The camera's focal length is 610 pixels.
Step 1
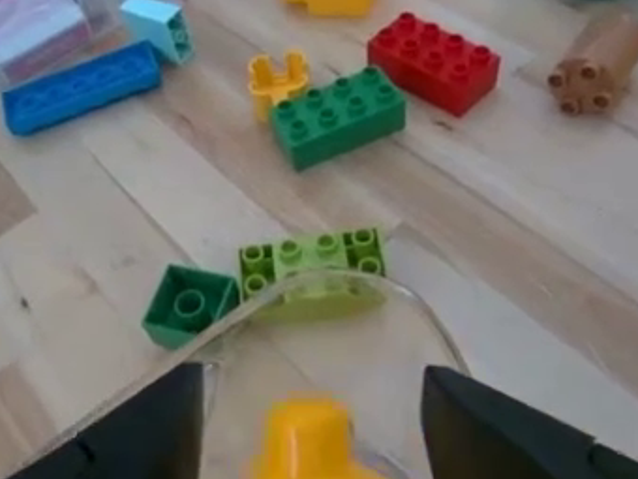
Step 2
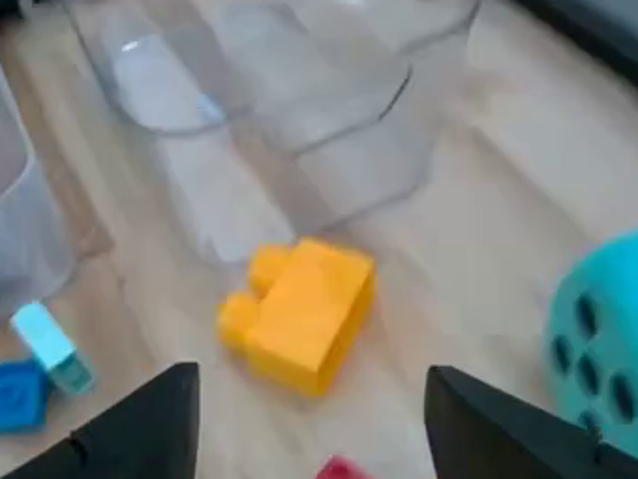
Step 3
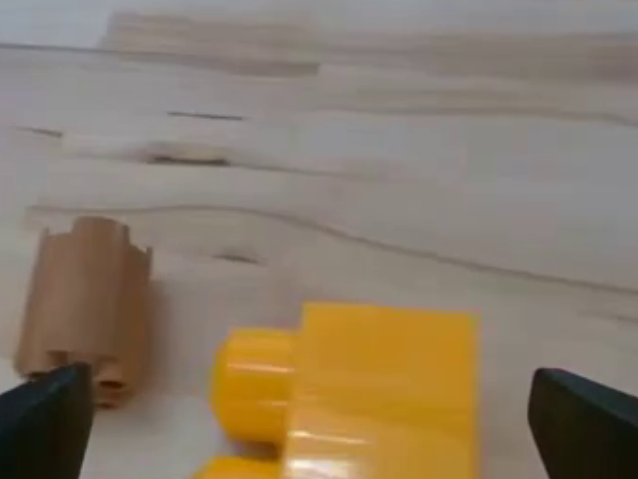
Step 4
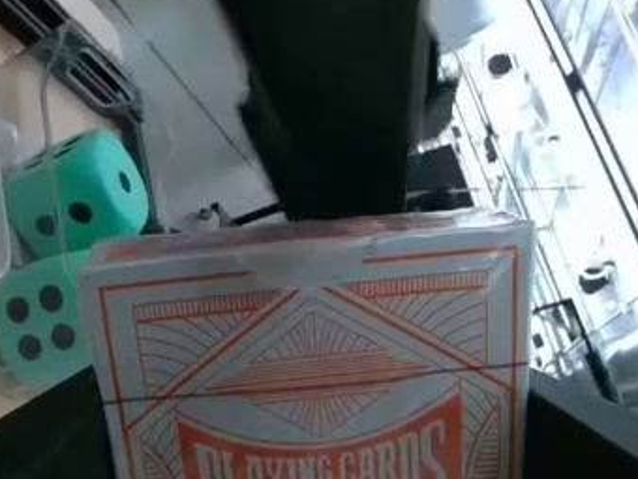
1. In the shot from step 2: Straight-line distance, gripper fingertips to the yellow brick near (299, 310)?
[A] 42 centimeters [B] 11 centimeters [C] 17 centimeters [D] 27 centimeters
[C]
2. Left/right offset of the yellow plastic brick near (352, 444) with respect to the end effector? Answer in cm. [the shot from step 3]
right: 1 centimeter
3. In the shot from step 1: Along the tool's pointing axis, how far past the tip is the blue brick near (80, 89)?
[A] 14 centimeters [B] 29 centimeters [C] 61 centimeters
[B]
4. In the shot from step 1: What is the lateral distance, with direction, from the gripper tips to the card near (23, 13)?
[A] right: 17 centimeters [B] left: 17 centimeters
[B]
